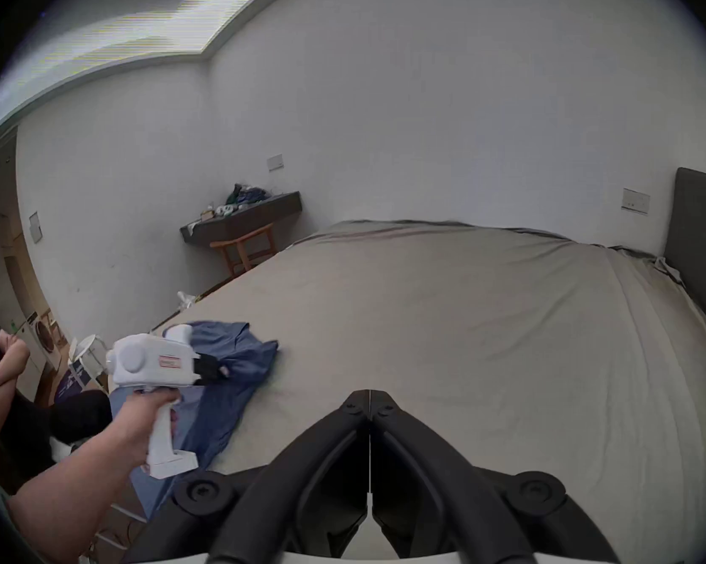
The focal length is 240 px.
[request] What depth would a depth sensor at the camera report for point (400, 328)?
[A] 96.7 centimeters
[B] 29.6 centimeters
[C] 53.5 centimeters
[D] 16.3 centimeters
[reply] [C] 53.5 centimeters
[request] Is distance camera to point (544, 257) smaller than 40 centimeters?
[A] No
[B] Yes
[reply] [A] No
[request] By how much does the camera's distance to point (391, 167) exceed its distance to point (226, 285)?
[A] 13.3 centimeters
[B] 23.5 centimeters
[C] 7.5 centimeters
[reply] [B] 23.5 centimeters
[request] So how far away from us is point (232, 168) in this picture?
[A] 188.7 centimeters
[B] 103.3 centimeters
[reply] [A] 188.7 centimeters
